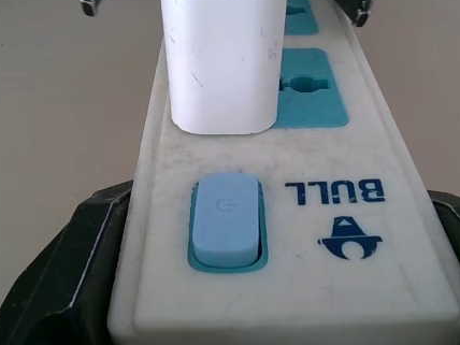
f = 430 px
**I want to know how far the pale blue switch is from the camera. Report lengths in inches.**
3 inches from the camera.

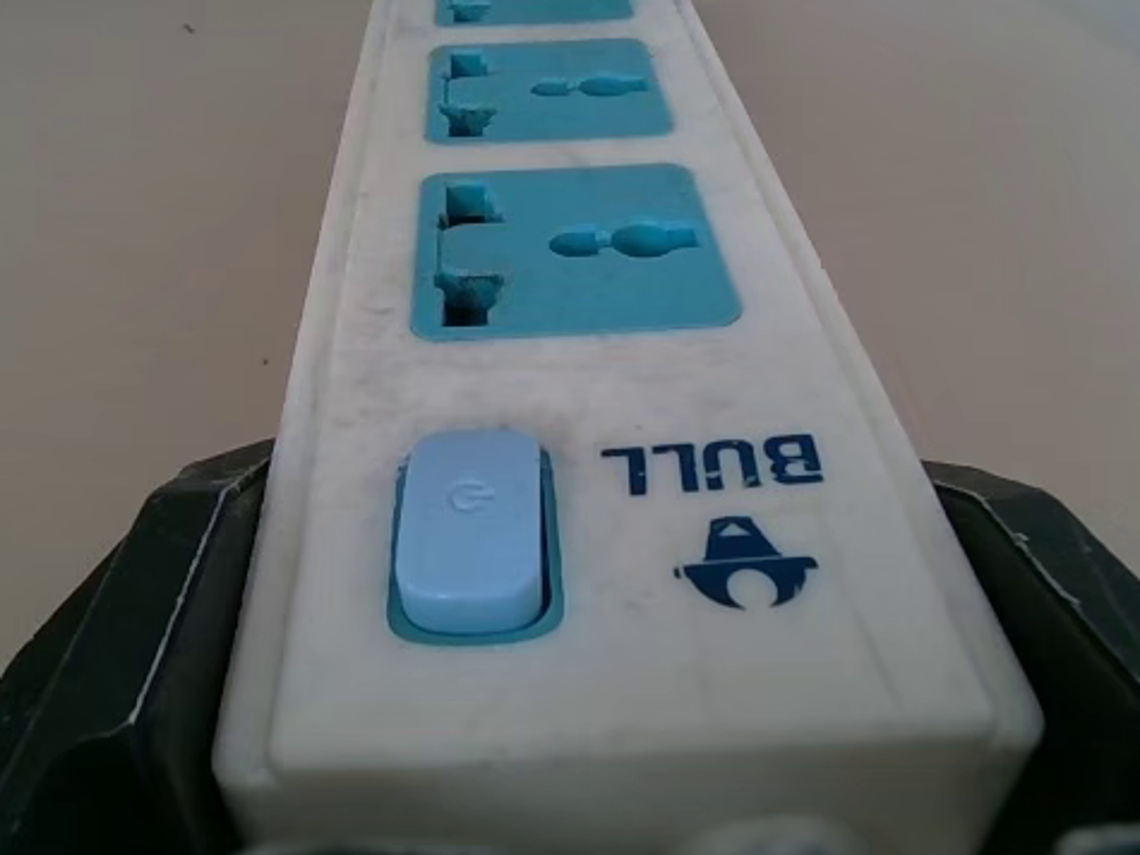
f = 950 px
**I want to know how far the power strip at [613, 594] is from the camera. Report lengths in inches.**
3 inches from the camera.

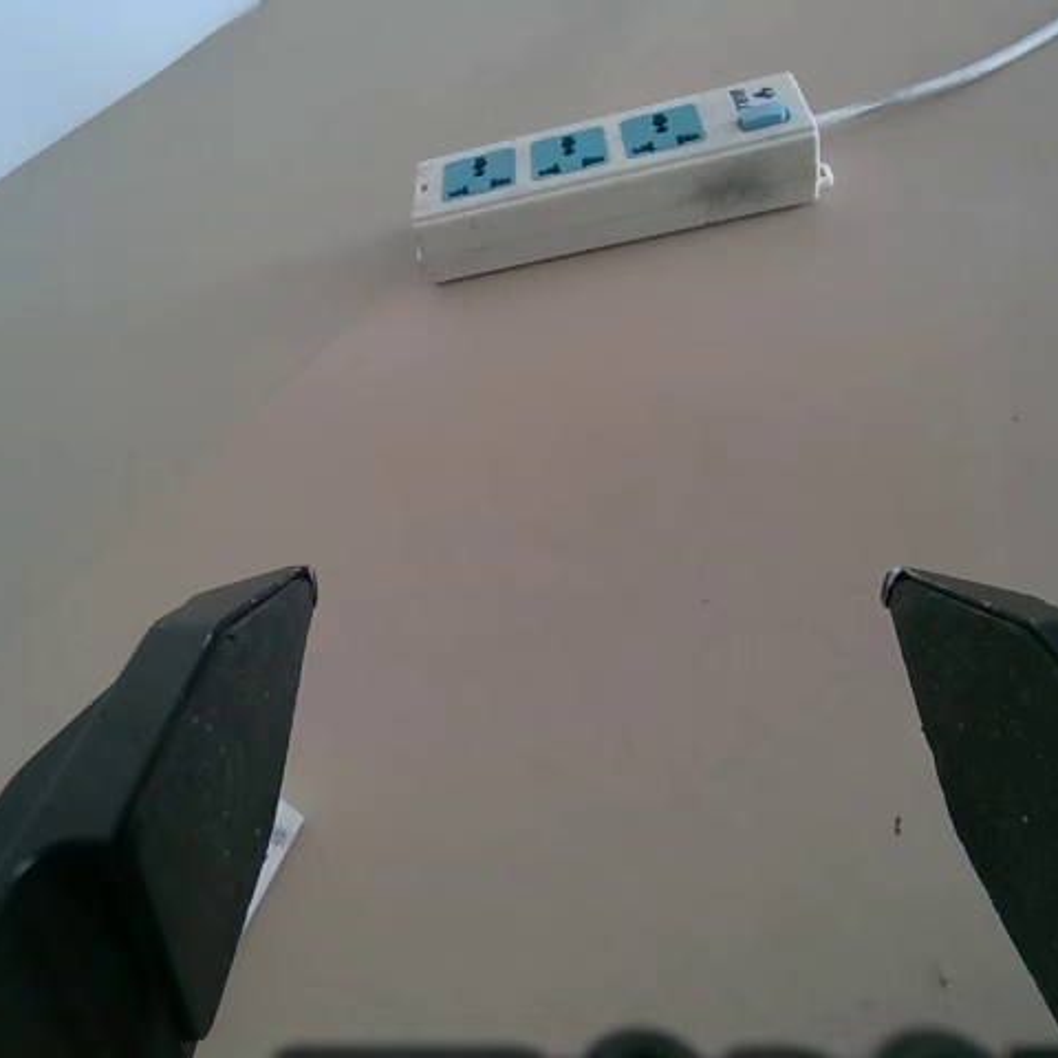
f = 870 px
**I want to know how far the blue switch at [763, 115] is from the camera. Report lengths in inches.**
14 inches from the camera.

